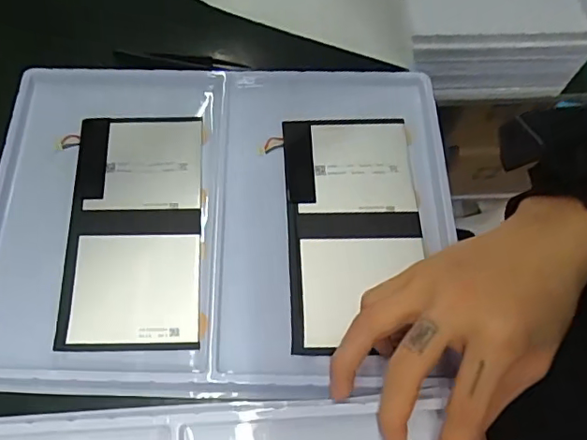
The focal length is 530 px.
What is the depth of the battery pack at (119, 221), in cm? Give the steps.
Edges: (129, 119), (126, 349)
True span: about 16.1 cm
Span in the image = sqrt((129 - 126)^2 + (349 - 119)^2) = 230 px
Distance = focal length * true span / span in the image = 530 * 16.1 / 230 = 37.1 cm
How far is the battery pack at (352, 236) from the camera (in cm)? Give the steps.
Edges: (320, 121), (331, 354)
True span: about 16.3 cm
Span in the image = sqrt((331 - 320)^2 + (354 - 121)^2) = 233 px
Distance = focal length * true span / span in the image = 530 * 16.3 / 233 = 37.1 cm
